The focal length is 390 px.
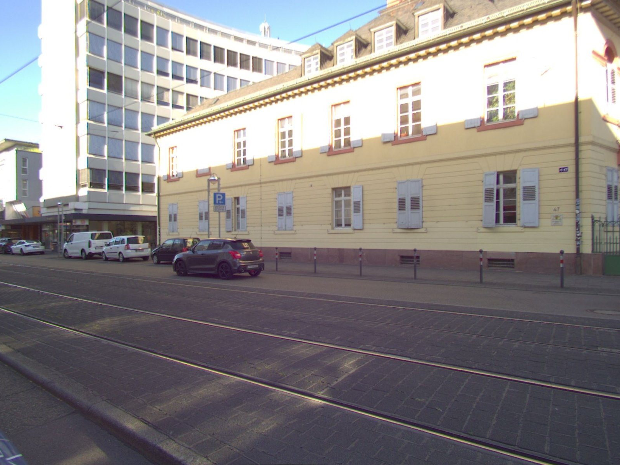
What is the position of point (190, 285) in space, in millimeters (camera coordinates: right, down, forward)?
(-3562, 1527, 11377)

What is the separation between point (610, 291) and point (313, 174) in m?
12.8

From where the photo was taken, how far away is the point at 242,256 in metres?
13.1

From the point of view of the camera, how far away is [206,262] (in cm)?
1397

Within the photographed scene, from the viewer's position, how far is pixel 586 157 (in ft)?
43.5

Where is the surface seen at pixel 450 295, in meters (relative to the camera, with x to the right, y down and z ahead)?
(3.44, 1.51, 9.68)

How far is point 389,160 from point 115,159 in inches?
1249

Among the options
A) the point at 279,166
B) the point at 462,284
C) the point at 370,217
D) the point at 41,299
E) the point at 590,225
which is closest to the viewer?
the point at 41,299

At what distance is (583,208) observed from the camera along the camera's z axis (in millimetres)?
13316

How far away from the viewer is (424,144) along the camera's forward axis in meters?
16.4

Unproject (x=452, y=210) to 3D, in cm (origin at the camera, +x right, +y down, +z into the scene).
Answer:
(566, -83, 1578)

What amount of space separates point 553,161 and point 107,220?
117 ft

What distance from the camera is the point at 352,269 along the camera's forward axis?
16.5m

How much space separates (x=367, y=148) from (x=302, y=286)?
28.5ft

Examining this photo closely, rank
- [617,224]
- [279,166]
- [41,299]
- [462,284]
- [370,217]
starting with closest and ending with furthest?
[41,299] < [462,284] < [617,224] < [370,217] < [279,166]

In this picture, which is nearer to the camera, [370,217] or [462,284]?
[462,284]

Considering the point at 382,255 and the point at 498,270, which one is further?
the point at 382,255

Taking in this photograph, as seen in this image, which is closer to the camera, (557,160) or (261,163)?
(557,160)

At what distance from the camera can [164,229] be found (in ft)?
91.3

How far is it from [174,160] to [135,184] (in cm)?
1529

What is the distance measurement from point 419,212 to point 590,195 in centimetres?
566

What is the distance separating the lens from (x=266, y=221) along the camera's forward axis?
21.8m

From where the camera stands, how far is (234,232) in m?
23.4
